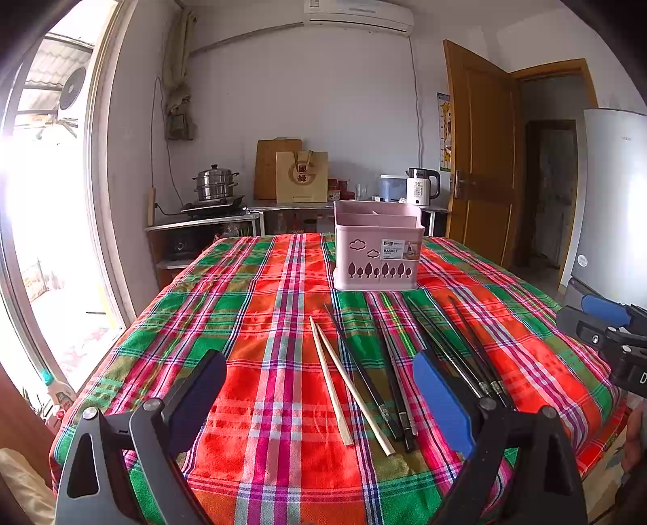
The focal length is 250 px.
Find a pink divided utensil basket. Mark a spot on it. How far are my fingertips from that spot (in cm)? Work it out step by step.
Where the fingertips would meet: at (320, 347), depth ≈ 13.1 cm
Pink divided utensil basket: at (378, 238), depth ≈ 37.8 cm
Forward = object depth - fingertip depth = 37.8 - 13.1 = 24.7 cm
Right of the fingertips ≈ 9.1 cm
Down from the fingertips ≈ -10.5 cm
Total distance = sqrt(forward^2 + right^2 + down^2) = sqrt(24.7^2 + 9.1^2 + (-10.5)^2) = 28.3 cm
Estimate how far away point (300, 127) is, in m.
1.495
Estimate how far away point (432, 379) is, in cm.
8.8
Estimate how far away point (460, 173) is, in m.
1.251
